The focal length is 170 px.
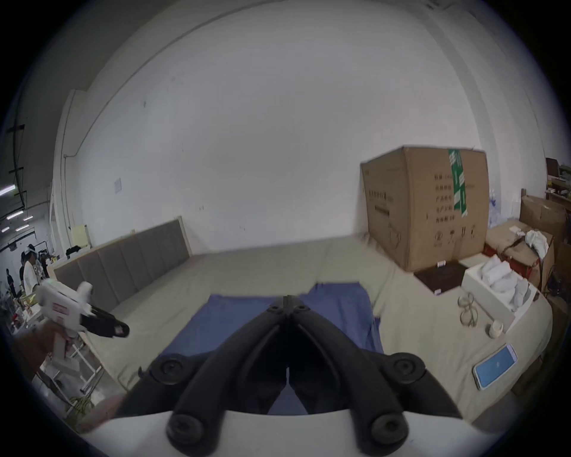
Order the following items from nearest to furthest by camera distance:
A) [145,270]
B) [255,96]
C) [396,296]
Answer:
[396,296], [145,270], [255,96]

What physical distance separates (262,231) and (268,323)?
120.3cm

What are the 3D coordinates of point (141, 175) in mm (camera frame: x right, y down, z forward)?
(-1573, -583, 1342)

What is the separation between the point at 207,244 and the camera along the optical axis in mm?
1390

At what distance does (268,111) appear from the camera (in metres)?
1.032

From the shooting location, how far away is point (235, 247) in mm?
1348

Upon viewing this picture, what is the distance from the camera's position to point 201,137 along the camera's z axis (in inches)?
45.39

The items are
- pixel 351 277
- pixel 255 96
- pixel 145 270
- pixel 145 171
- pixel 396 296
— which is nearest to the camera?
pixel 396 296

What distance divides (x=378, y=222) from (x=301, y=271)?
0.540m

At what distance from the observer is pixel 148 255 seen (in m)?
0.927

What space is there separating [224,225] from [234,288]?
70.9 centimetres

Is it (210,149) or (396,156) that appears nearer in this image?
(396,156)

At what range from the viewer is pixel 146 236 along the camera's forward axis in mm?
936

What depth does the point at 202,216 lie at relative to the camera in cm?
132.5

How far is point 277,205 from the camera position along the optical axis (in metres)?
1.202

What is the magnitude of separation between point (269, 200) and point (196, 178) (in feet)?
2.180

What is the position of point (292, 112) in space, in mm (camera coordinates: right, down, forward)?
(47, -822, 1009)

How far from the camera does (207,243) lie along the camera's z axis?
138.5 cm

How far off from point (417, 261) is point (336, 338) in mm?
702

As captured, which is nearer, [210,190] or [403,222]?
[403,222]

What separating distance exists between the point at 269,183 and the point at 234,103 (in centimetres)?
72.9

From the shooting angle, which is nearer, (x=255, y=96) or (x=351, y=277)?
(x=351, y=277)

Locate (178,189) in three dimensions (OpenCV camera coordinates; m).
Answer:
(-0.970, -0.356, 1.302)
